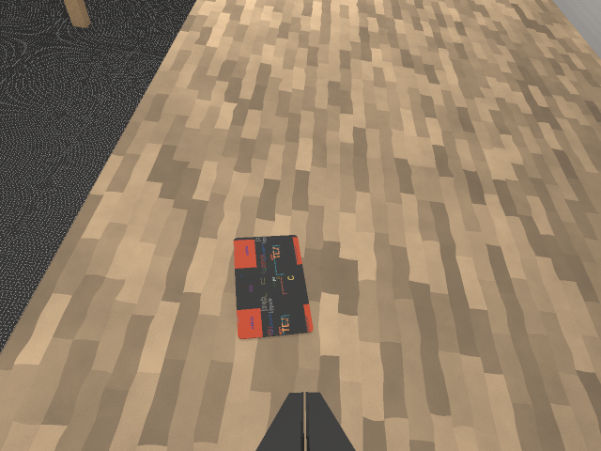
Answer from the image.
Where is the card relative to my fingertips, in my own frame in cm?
left 2.5, then up 0.3, then forward 12.6
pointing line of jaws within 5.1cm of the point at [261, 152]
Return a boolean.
False
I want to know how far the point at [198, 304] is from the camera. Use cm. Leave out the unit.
27.1
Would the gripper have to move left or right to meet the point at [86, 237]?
left
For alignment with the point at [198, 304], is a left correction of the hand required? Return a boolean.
True
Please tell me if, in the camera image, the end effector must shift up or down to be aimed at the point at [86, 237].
up
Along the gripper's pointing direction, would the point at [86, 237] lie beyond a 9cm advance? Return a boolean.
True
